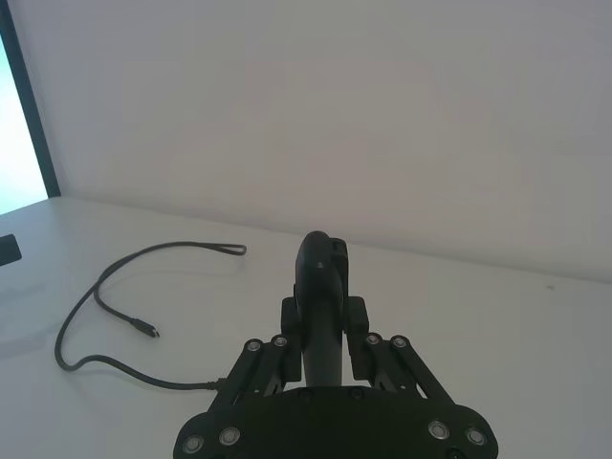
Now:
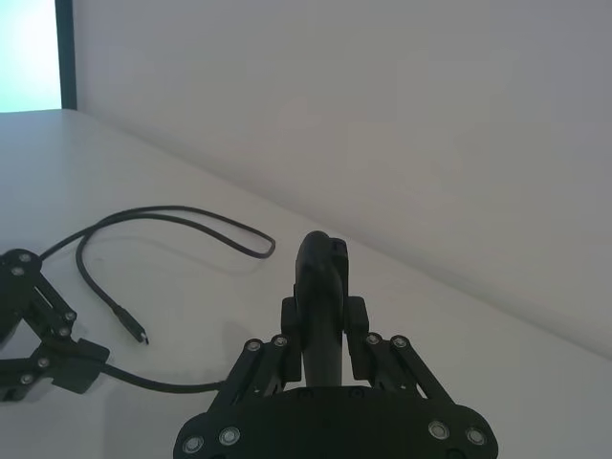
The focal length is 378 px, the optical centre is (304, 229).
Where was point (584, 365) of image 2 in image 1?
[489, 277]
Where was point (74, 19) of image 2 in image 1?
[42, 123]
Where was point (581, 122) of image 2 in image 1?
[433, 104]
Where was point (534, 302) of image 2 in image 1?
[452, 244]
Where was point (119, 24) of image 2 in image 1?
[80, 118]
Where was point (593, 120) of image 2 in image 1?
[439, 100]
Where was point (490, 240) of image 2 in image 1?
[404, 206]
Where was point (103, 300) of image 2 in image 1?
[120, 318]
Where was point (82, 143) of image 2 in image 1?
[74, 219]
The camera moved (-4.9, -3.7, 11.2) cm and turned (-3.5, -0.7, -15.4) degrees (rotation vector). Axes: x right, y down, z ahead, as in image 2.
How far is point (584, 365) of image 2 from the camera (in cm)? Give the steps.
In image 1: (489, 277)
Lens distortion: small
Corrected for the turn = (489, 277) rotated by (3.5, 0.7, 15.4) degrees = (477, 302)
Shift in x = 477 - 584 = -107 px
Pixels from centre = 477 - 304 = 173 px
Depth = (focal length · move right - pixels from centre · move ahead) / shift = (378 · (-4.9) - 173 · 11.2) / (-107) = (-1852.2 - 1937.6) / (-107) = -3789.8 / (-107) = 35.4 cm
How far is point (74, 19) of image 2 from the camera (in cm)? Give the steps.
In image 1: (42, 123)
Lens distortion: small
Corrected for the turn = (42, 123) rotated by (3.5, 0.7, 15.4) degrees = (83, 32)
Shift in y = 32 - 19 = 13 px
Pixels from centre = 32 - 229 = -197 px
Depth = (focal length · move down - pixels from centre · move ahead) / shift = (378 · (-3.7) - (-197) · 11.2) / 13 = (-1398.6 - (-2206.4)) / 13 = 807.8 / 13 = 62.1 cm
